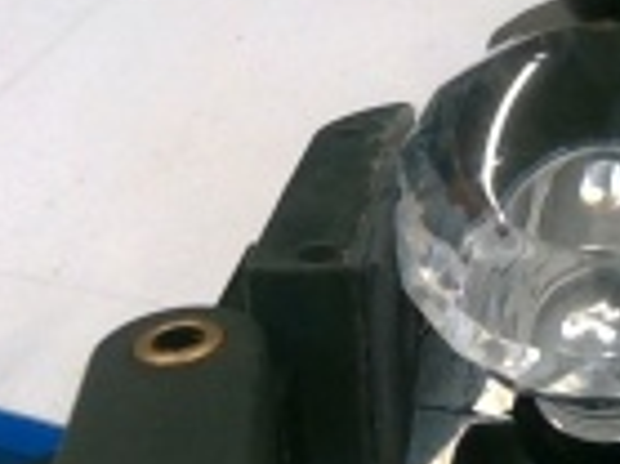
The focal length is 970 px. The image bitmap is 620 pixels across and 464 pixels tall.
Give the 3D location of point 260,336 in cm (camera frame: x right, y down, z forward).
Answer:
(-0.4, 0.8, 8.0)

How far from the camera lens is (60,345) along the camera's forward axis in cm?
28.6

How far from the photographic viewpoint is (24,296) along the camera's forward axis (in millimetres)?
302

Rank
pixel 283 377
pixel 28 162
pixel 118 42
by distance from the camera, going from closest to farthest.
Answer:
pixel 283 377
pixel 28 162
pixel 118 42

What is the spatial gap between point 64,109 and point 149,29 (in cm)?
5.3

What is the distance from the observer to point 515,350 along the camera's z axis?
7.9 cm

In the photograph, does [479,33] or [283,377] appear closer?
[283,377]

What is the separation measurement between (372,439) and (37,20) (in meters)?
0.365

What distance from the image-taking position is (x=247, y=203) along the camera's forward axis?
31.8 cm

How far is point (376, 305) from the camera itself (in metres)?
0.083

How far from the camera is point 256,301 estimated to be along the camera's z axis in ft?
0.268

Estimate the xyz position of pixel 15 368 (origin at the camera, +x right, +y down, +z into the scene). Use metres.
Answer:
(-0.076, 0.037, 0.282)

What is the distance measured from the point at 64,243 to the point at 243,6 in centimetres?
13.7

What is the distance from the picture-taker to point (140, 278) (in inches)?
11.81

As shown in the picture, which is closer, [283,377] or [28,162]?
[283,377]

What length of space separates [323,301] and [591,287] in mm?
22

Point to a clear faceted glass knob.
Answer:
[599, 238]

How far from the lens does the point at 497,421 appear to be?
0.345ft
